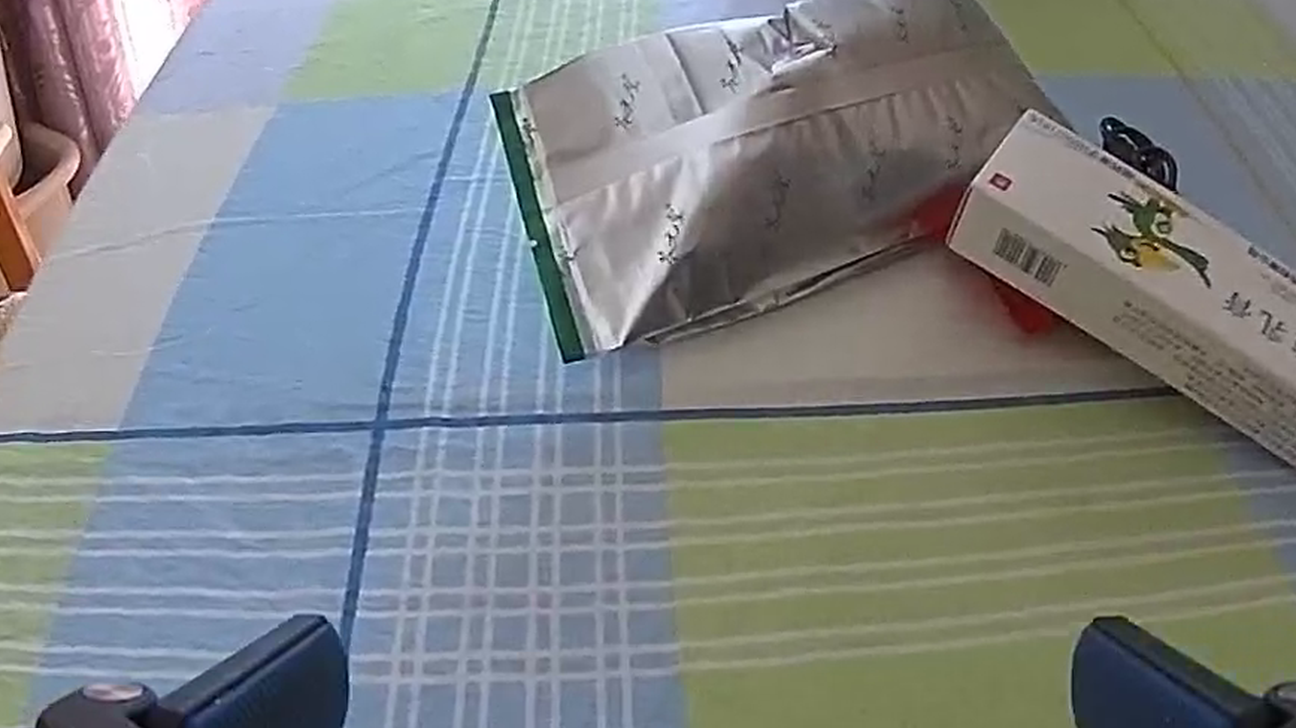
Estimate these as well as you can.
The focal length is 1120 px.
The white box seen at column 1120, row 257 never gets reached by a sideways scan starting at the image centre if the scan goes which way, left or right?
A. right
B. left
Answer:
B.
Which way should the camera pan to bring the white box seen at column 1120, row 257 to the middle of the frame: left or right?
A. left
B. right
Answer:
B.
